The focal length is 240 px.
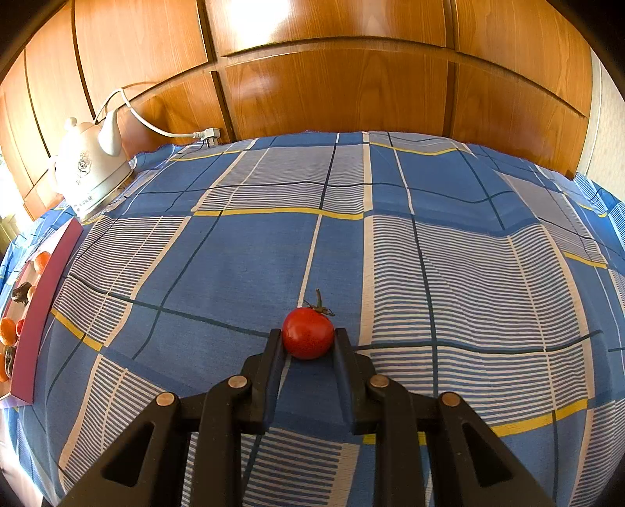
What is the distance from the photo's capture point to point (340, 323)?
12.9 cm

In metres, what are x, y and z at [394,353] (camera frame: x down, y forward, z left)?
(0.041, 0.112, -0.044)

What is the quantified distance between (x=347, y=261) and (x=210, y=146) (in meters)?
0.36

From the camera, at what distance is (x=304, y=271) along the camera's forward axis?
0.514 ft

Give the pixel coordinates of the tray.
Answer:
(41,304)

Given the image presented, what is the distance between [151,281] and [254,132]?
1.109 ft

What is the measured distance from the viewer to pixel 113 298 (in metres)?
0.16

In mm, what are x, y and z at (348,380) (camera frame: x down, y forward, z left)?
(40, 82, -15)

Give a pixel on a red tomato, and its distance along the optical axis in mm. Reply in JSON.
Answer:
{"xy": [308, 337], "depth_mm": 109}

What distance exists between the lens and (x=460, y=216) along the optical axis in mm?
177

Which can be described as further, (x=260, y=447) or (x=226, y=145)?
(x=226, y=145)

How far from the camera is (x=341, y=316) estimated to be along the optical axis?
0.433 ft

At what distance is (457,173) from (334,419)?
270 millimetres

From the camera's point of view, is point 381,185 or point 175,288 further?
point 381,185

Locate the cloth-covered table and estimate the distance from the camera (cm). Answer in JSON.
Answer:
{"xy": [430, 242], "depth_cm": 16.0}

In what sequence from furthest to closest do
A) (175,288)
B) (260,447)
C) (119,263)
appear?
(119,263) → (175,288) → (260,447)

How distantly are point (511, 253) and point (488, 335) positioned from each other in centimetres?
8.9

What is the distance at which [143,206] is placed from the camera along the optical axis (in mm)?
249

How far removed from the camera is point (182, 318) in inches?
5.56

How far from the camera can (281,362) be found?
10.3cm

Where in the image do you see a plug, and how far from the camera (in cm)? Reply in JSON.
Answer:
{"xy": [209, 135], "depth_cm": 35.4}
